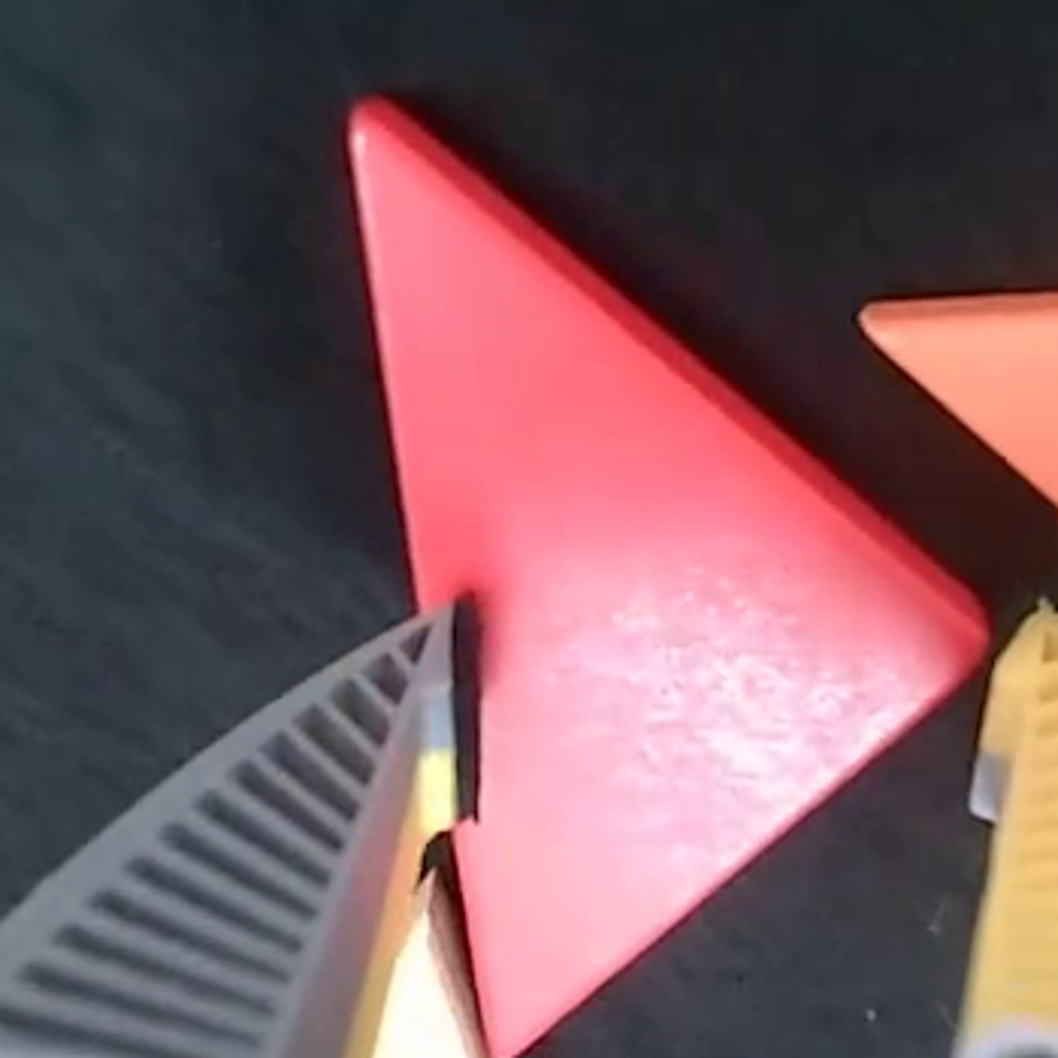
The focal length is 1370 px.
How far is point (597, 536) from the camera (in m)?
0.117
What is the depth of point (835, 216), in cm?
10.7
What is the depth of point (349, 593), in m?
0.121
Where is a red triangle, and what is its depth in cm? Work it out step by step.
Location: (714, 636)
Opposite edges: (415, 584), (872, 512)
Apparent size = sqrt((872 - 415)**2 + (584 - 512)**2) = 463 px
Real size ~ 4.0 cm
Depth = focal length * real size / apparent size = 1370 * 4.0 / 463 = 11.8 cm
